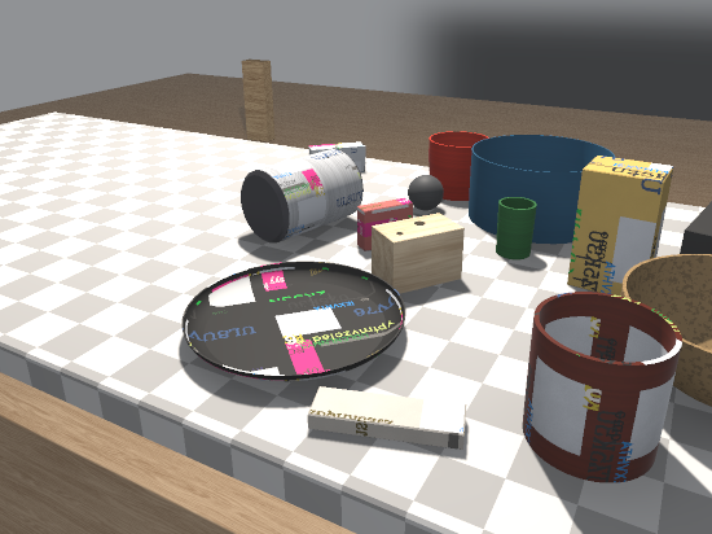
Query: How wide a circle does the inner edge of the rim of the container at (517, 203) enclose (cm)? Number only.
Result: 3.0
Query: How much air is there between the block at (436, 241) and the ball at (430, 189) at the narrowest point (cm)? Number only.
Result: 11.5
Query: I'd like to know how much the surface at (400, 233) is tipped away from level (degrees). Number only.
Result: 1
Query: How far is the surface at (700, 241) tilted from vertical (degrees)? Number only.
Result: 1
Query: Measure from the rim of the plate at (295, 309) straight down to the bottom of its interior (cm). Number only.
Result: 1.3
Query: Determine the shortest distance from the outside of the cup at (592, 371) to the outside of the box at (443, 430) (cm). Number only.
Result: 3.3
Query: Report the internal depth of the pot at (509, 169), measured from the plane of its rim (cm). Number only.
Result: 6.6
